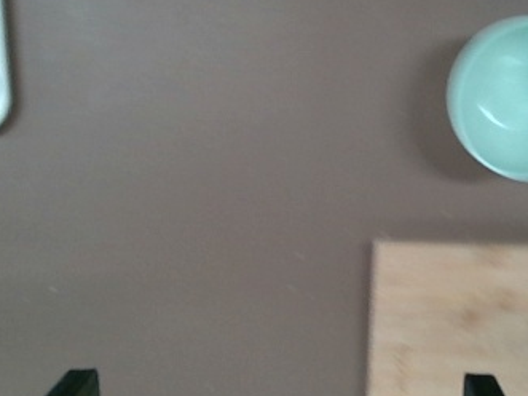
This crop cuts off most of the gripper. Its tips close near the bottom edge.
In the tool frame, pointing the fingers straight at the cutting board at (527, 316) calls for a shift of 7.2 inches to the right and 4.3 inches down.
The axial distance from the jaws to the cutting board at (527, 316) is 13.6 inches.
